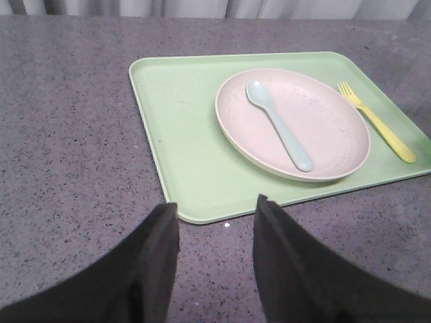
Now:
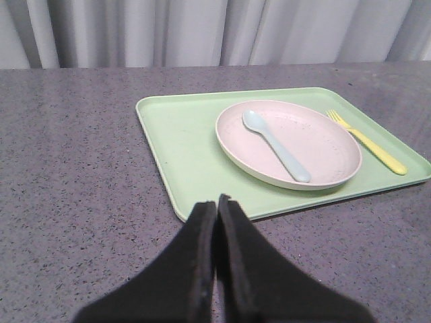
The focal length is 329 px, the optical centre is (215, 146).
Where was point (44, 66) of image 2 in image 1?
[28, 12]
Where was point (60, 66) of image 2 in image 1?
[47, 12]
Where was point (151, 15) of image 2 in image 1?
out of view
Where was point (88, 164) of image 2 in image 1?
[75, 139]
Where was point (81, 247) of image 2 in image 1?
[65, 240]
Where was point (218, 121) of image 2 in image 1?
[219, 94]
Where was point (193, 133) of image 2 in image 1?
[191, 105]
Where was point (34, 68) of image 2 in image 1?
[16, 14]
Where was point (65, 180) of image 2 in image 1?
[50, 158]
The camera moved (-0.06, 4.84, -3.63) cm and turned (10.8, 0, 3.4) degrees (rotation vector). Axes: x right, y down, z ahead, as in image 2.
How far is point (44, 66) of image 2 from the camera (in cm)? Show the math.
Match in image 1: (28, 12)
Lens distortion: small
With the camera's turn undone = (28, 12) rotated by (-10.8, 0, -3.4) degrees = (32, 90)
Disparity in y = 90 - 66 = 24 px
Pixels from centre = 90 - 146 = -56 px
Depth = (focal length * move down - pixels from centre * move ahead) / disparity = (329 * 4.84 - (-56) * (-3.63)) / 24 = (1592.36 - 203.28) / 24 = 1389.08 / 24 = 57.9 cm
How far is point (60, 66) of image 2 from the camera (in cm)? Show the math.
Match in image 1: (47, 12)
Lens distortion: small
With the camera's turn undone = (47, 12) rotated by (-10.8, 0, -3.4) degrees = (50, 89)
Disparity in y = 89 - 66 = 23 px
Pixels from centre = 89 - 146 = -57 px
Depth = (focal length * move down - pixels from centre * move ahead) / disparity = (329 * 4.84 - (-57) * (-3.63)) / 23 = (1592.36 - 206.91) / 23 = 1385.45 / 23 = 60.2 cm
